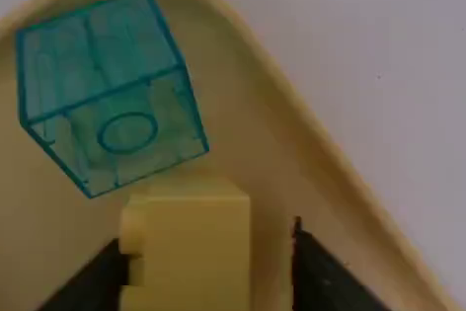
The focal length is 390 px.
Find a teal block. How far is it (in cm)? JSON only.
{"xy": [99, 78], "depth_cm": 7.6}
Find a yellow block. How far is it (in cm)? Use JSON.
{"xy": [195, 271], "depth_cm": 7.1}
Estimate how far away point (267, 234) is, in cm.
10.3
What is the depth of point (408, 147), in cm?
11.2
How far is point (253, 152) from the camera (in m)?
0.103
